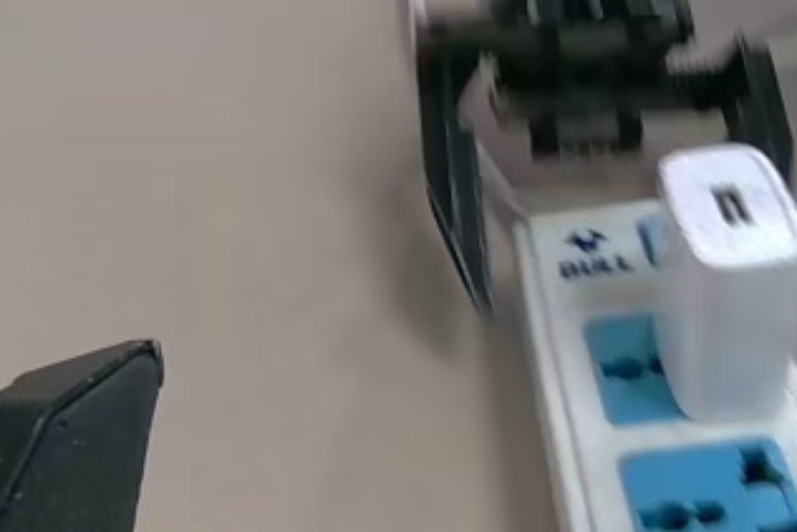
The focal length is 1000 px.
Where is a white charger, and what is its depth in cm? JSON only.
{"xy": [735, 253], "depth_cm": 19.7}
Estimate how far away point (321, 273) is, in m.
0.328
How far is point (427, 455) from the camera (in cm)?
26.8
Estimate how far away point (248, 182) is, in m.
0.371
